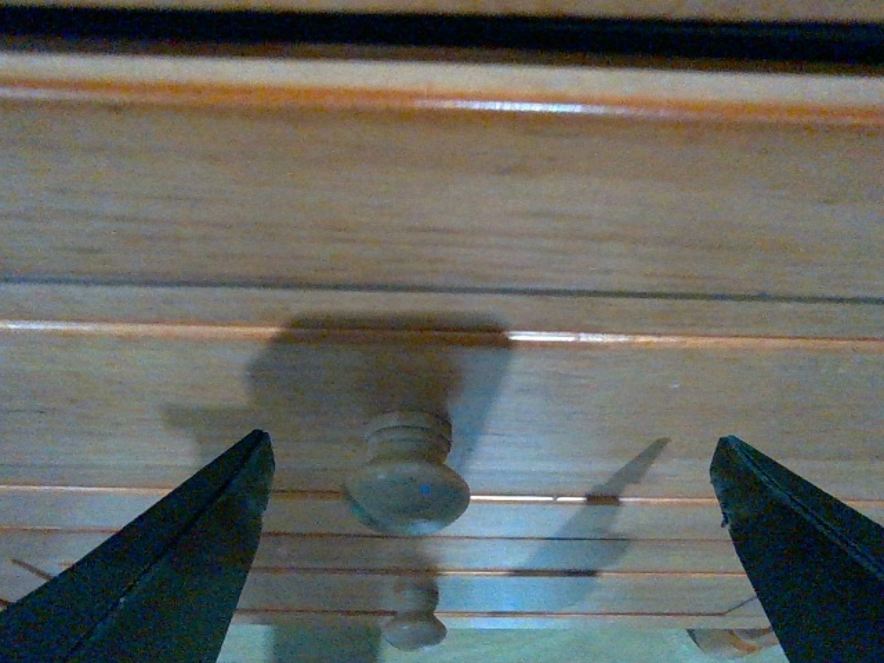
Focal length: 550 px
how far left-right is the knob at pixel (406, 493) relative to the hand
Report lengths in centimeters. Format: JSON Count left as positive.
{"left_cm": 1.5}
